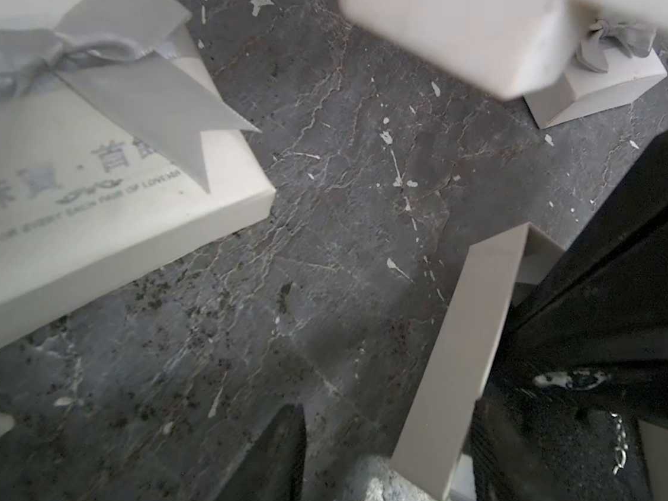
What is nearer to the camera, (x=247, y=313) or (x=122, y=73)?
(x=122, y=73)

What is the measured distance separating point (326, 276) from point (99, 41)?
0.085 meters

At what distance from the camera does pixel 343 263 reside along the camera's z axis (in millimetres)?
140

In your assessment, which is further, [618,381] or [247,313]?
[247,313]

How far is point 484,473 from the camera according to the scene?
8.7cm

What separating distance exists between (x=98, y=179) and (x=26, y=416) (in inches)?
2.38

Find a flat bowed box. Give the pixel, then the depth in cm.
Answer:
(35,233), 8.9 cm

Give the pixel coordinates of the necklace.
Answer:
[620, 436]

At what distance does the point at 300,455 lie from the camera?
0.101m

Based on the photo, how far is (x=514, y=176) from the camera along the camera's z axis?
0.548 feet

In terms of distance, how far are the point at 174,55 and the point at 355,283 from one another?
0.083 m

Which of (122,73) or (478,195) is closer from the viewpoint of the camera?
(122,73)

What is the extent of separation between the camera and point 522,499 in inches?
2.60

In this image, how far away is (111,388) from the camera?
11.9 cm

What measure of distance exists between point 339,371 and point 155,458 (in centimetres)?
5.2

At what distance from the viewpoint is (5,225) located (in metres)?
0.088

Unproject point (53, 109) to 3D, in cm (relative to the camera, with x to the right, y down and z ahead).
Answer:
(-6.1, -3.0, 9.4)

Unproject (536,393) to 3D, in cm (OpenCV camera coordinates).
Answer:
(5.8, 3.8, 11.1)

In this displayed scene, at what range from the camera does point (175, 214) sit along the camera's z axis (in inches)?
3.82
